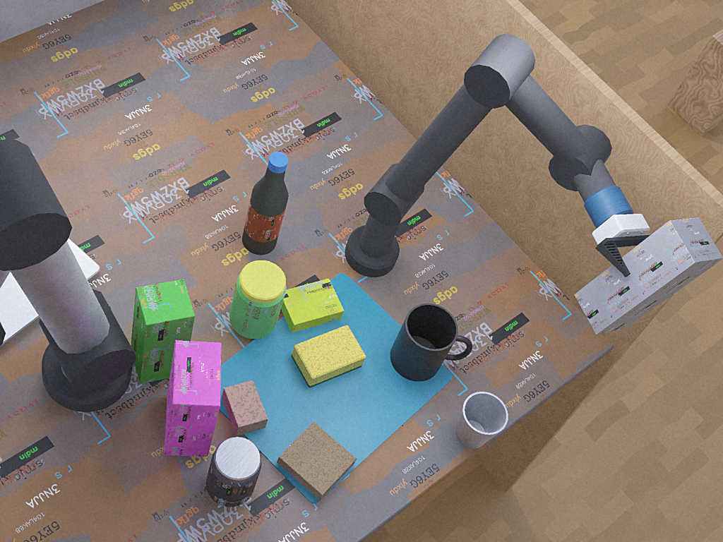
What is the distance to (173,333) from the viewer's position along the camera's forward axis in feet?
5.554

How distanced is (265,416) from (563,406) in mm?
777

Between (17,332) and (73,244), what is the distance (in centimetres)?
18.4

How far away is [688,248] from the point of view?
158.1 cm

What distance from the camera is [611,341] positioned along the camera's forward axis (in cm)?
210.2

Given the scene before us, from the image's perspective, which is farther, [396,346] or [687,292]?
[687,292]

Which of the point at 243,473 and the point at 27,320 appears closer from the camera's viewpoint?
the point at 243,473

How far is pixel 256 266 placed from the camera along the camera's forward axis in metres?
1.805

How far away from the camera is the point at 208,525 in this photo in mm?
1702

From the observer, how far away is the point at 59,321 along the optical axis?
1.536 metres

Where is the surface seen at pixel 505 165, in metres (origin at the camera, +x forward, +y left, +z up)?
(2.096, -0.262, 0.192)

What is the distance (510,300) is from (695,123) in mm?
1625

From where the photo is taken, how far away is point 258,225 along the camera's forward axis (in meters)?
1.904

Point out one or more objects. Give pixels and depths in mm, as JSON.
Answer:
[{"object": "box", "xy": [244, 408], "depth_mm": 1774}]

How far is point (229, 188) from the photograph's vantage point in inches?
80.17

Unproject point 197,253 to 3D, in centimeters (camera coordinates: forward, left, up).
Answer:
(195.0, 27.8, 3.1)

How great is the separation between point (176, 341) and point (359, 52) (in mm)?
869

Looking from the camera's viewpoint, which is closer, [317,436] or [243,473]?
[243,473]
